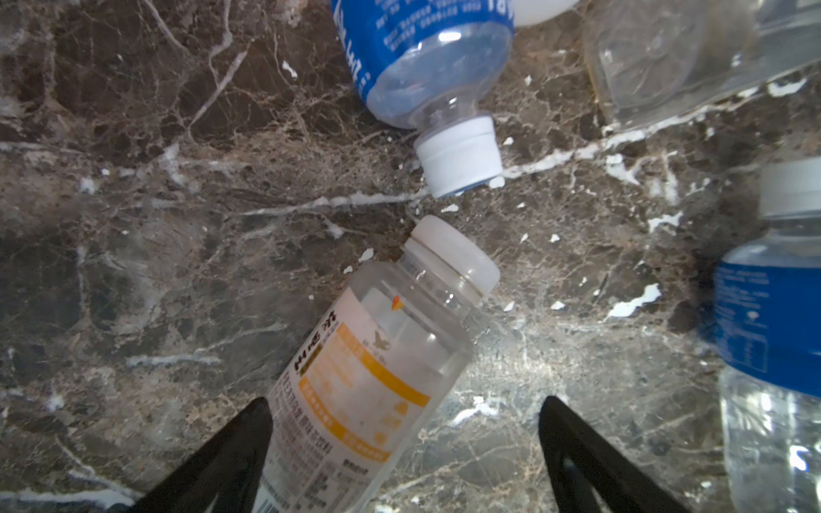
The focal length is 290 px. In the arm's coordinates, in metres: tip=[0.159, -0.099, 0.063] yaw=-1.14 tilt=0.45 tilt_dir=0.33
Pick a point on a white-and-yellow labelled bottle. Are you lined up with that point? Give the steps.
White-and-yellow labelled bottle: at (369, 369)
Going straight down, the gripper lands at: (400, 412)
Gap right in the picture ≈ -0.010 m
Gap up in the picture ≈ 0.014 m
Picture right, in the arm's axes = (cos(yaw), sin(yaw)) = (cos(-1.14), sin(-1.14)) = (0.418, -0.909)
Picture up, in the arm's axes = (-sin(yaw), cos(yaw)) = (0.909, 0.418)
Move = gap right * picture right + gap up * picture up = -0.010 * (0.418, -0.909) + 0.014 * (0.909, 0.418) = (0.009, 0.015) m
Target = tip + move = (0.159, -0.099) + (0.009, 0.015) = (0.168, -0.084) m
Length of the move = sqrt(0.009^2 + 0.015^2) = 0.017 m
Lined up (within 0.02 m)? 0.017 < 0.02, so yes
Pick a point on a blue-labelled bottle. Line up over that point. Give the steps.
Blue-labelled bottle: at (426, 58)
Going straight down, the gripper lands at: (400, 412)
Gap right in the picture ≈ 0.009 m
Gap up in the picture ≈ 0.108 m
Picture right, in the arm's axes = (cos(yaw), sin(yaw)) = (cos(-1.14), sin(-1.14)) = (0.418, -0.909)
Picture up, in the arm's axes = (-sin(yaw), cos(yaw)) = (0.909, 0.418)
Move = gap right * picture right + gap up * picture up = 0.009 * (0.418, -0.909) + 0.108 * (0.909, 0.418) = (0.102, 0.037) m
Target = tip + move = (0.159, -0.099) + (0.102, 0.037) = (0.261, -0.062) m
Length of the move = sqrt(0.102^2 + 0.037^2) = 0.109 m
Already lined up (within 0.02 m)? 0.109 >= 0.02, so no
